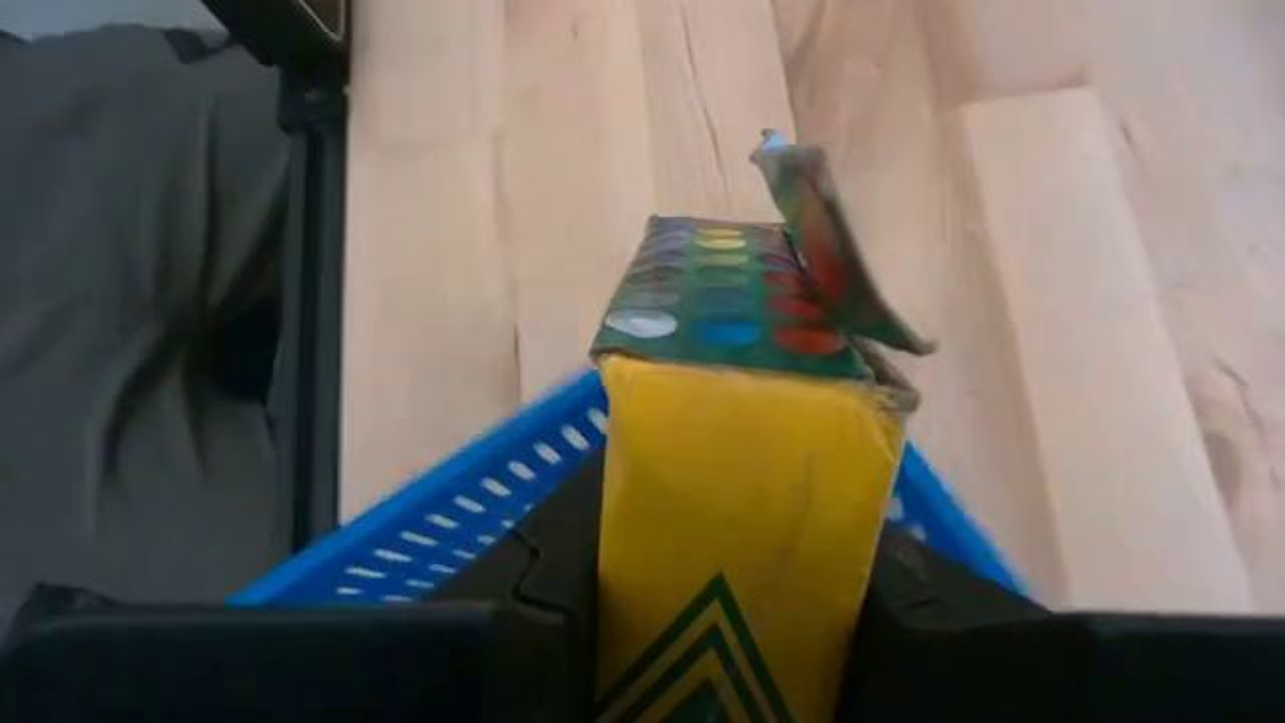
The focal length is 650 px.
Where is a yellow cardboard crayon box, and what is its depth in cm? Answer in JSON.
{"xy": [755, 392], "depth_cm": 6.1}
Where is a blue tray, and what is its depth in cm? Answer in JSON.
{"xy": [390, 555], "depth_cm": 13.5}
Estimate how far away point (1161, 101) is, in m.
0.20
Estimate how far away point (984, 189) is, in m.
0.20
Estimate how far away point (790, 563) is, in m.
0.06
